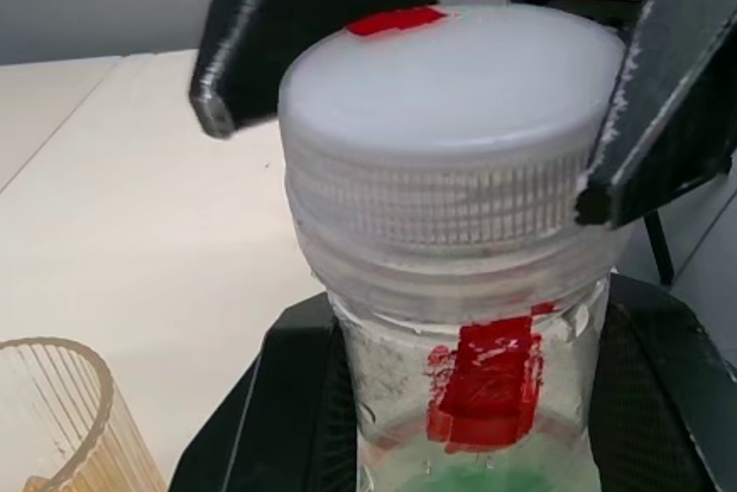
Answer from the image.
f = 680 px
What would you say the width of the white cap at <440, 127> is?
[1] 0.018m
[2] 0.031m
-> 2
